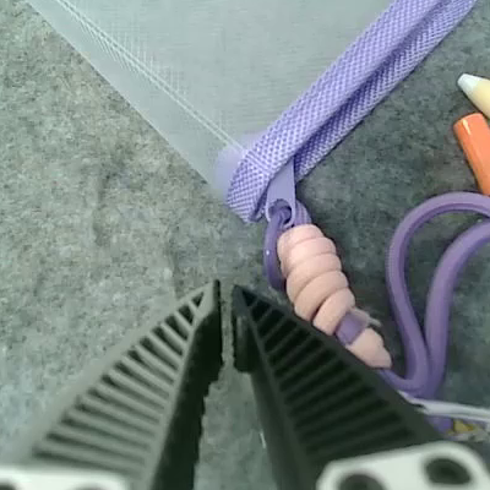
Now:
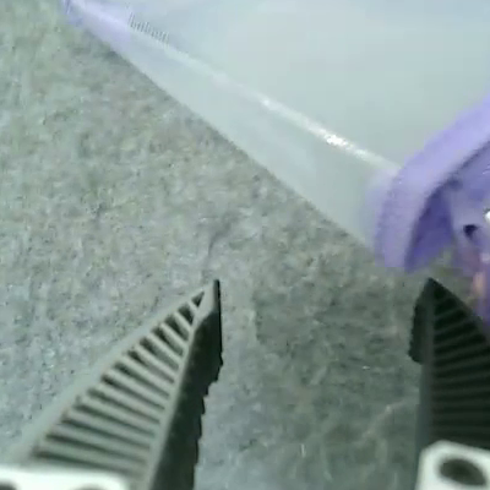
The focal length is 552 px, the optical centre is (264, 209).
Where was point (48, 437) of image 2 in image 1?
on the gripper
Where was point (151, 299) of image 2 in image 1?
[33, 278]
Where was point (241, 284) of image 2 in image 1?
[151, 236]
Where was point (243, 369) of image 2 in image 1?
hidden
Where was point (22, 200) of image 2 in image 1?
out of view
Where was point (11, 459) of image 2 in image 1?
on the gripper
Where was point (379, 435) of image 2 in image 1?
hidden
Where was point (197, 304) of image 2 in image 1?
on the gripper
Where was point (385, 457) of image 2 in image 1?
hidden
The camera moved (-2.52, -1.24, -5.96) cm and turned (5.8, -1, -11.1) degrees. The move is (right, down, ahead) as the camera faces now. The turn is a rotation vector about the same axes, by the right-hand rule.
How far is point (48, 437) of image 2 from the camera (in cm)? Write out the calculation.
Match in image 1: it moves with the camera, so can't triangulate
Depth by eye: about 7.8 cm
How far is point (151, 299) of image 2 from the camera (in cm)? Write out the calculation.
Match in image 1: (33, 278)
Lens distortion: small
With the camera's turn undone = (33, 278) rotated by (-5.8, 1, 11.1) degrees = (27, 289)
Disparity in x = 27 - 151 = -124 px
Pixels from centre = 27 - 264 = -237 px
Depth = (focal length * move right - pixels from centre * move ahead) / disparity = (552 * (-2.52) - (-237) * (-5.96)) / (-124) = (-1391.04 - 1412.52) / (-124) = -2803.56 / (-124) = 22.6 cm
